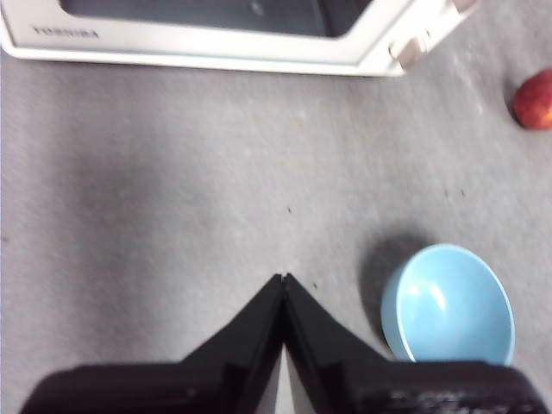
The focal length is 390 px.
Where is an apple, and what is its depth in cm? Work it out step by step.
Pixel: (536, 99)
Edge pixels: (532, 77), (532, 128)
Apparent size = 128 - 77 = 51 px
Physical size ~ 6.7 cm
Depth = focal length * physical size / apparent size = 390 * 6.7 / 51 = 51.2 cm
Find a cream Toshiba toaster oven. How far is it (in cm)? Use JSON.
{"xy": [216, 39], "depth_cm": 31.8}
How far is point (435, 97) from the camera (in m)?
0.480
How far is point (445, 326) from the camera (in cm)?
37.5
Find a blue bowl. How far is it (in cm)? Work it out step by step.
Pixel: (448, 306)
Edge pixels: (381, 300), (510, 306)
Apparent size = sqrt((510 - 381)**2 + (306 - 300)**2) = 129 px
Physical size ~ 11.8 cm
Depth = focal length * physical size / apparent size = 390 * 11.8 / 129 = 35.7 cm
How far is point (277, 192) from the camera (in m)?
0.362
